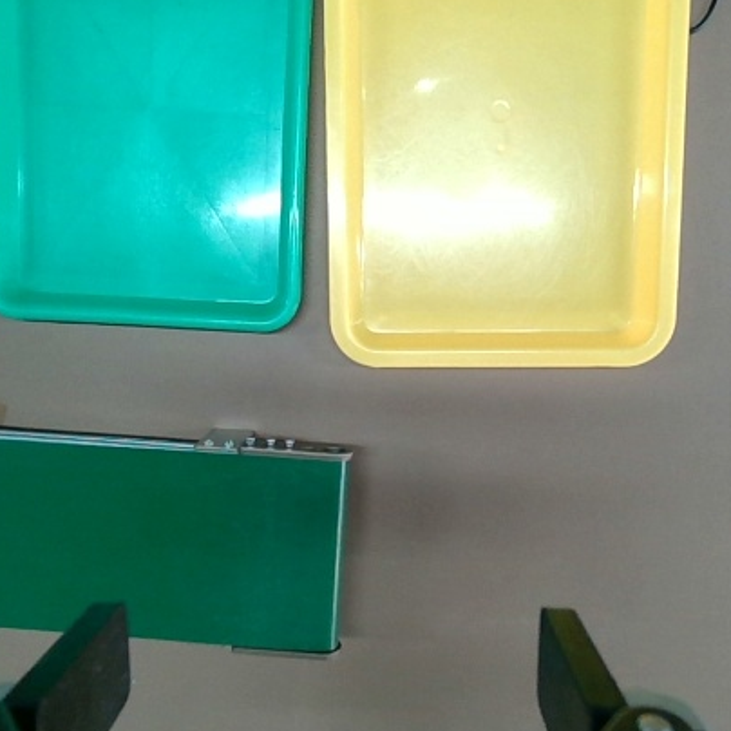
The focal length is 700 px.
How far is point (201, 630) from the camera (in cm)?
52.8
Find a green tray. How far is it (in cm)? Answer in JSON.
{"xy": [142, 58], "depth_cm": 54.4}
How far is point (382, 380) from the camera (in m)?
0.57
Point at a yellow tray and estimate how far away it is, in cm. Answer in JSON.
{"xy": [509, 69], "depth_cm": 53.8}
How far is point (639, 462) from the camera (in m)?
0.57
